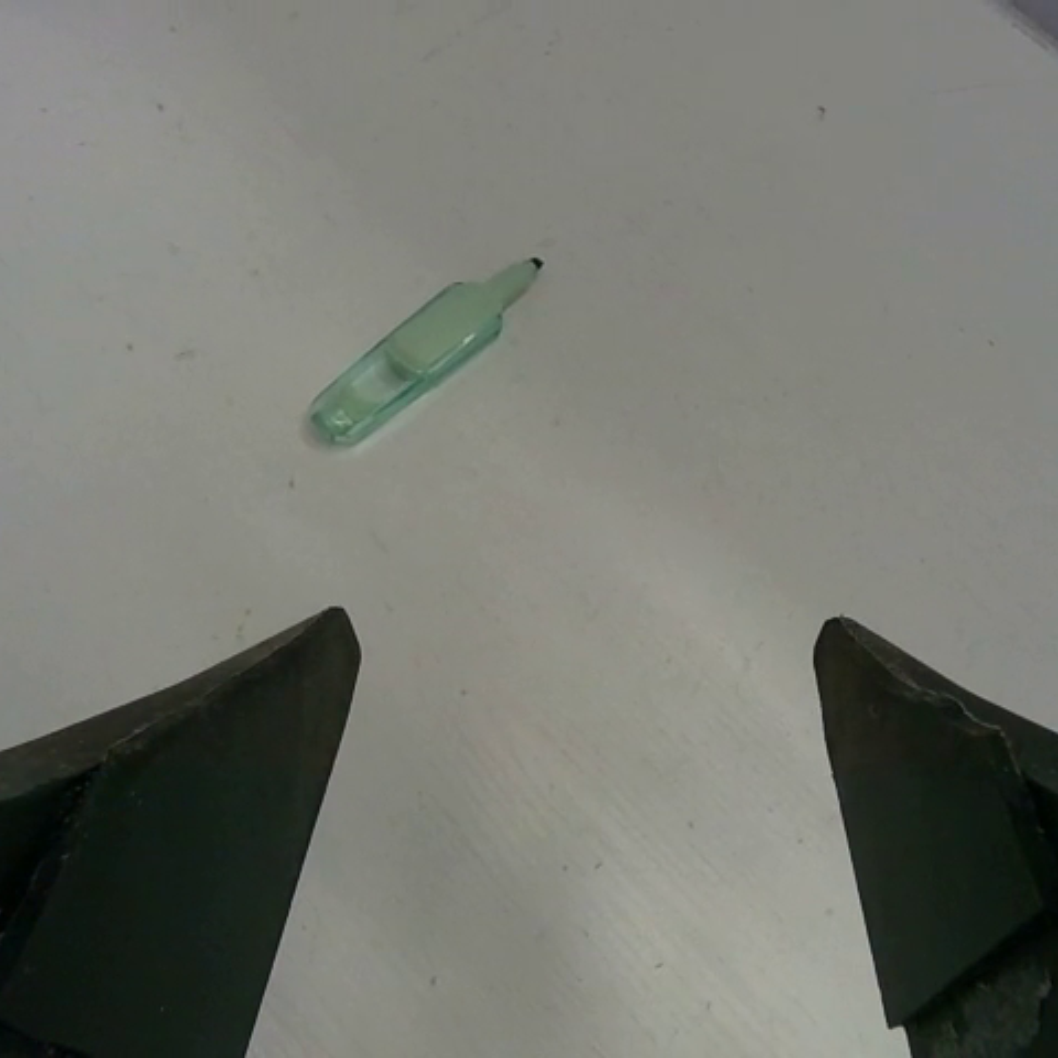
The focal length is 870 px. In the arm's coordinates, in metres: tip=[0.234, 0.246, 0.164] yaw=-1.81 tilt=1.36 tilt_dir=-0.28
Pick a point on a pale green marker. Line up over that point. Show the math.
Pale green marker: pixel (411, 364)
Going straight down, the gripper lands at: (512, 795)
Gap right in the picture ≈ -0.050 m
Gap up in the picture ≈ 0.149 m
Picture right, in the arm's axes = (cos(yaw), sin(yaw)) = (cos(-1.81), sin(-1.81)) = (-0.237, -0.972)
Picture up, in the arm's axes = (-sin(yaw), cos(yaw)) = (0.972, -0.237)
Move = gap right × picture right + gap up × picture up = -0.050 × (-0.237, -0.972) + 0.149 × (0.972, -0.237) = (0.157, 0.013) m
New position = tip + move = (0.234, 0.246) + (0.157, 0.013) = (0.391, 0.259) m
Length of the move = √(0.157² + 0.013²) = 0.158 m
Lined up already (within 0.02 m)? 0.158 ≥ 0.02, so no
